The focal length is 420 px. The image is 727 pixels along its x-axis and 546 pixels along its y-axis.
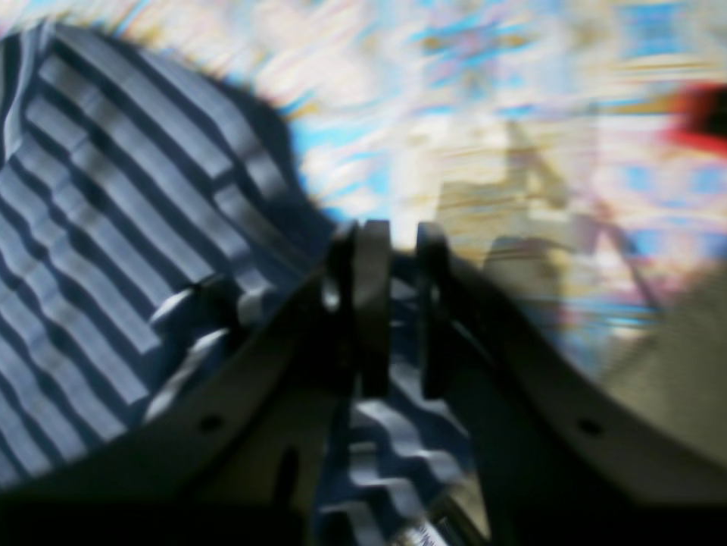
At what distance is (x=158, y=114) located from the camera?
10.25 inches

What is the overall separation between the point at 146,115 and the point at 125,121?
1.5 cm

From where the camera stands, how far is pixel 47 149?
277mm

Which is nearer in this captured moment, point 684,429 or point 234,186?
point 684,429

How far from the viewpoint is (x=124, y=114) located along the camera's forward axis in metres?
0.266

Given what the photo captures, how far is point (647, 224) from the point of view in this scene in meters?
0.192

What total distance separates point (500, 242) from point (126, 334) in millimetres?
217

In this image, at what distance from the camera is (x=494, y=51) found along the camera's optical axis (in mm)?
217

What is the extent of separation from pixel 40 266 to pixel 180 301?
3.91 inches

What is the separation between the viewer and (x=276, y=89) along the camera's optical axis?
0.802 feet

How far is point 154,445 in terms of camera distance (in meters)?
0.054

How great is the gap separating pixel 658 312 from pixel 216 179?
0.806 feet

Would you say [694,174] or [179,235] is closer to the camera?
[694,174]

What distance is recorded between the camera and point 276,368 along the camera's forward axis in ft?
0.225

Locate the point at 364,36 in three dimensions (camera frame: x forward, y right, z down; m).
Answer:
(0.235, 0.001, -0.134)

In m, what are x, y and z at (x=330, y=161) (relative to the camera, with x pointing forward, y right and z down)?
(0.233, -0.018, -0.062)

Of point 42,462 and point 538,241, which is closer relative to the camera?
point 538,241

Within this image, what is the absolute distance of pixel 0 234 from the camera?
28.0 centimetres

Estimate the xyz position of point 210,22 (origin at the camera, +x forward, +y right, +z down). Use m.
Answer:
(0.259, -0.092, -0.152)

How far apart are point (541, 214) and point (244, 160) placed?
167 millimetres

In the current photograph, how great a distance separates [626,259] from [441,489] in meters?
0.146
